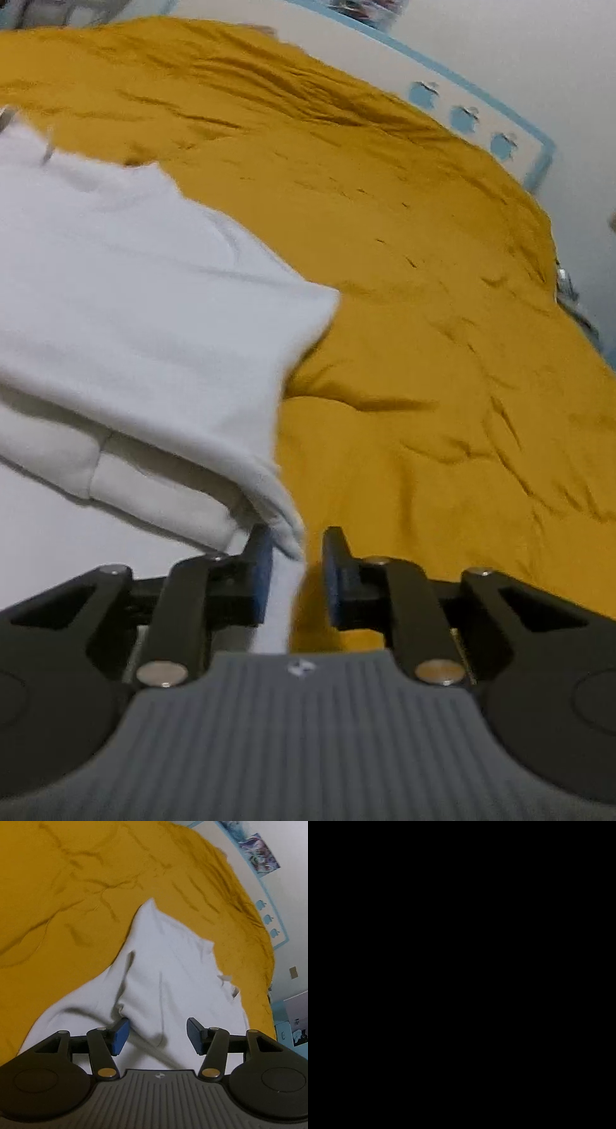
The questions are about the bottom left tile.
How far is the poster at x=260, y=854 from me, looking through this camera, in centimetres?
~122.7 centimeters.
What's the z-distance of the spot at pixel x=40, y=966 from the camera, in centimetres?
~13.1 centimeters.
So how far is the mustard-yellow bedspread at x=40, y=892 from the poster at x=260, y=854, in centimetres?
~195.7 centimeters.
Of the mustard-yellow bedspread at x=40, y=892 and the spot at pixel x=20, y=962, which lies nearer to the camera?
The spot at pixel x=20, y=962.
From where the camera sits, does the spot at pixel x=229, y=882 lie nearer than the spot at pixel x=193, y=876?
No.
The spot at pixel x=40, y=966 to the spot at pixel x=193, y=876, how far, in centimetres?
~91.3 centimeters.
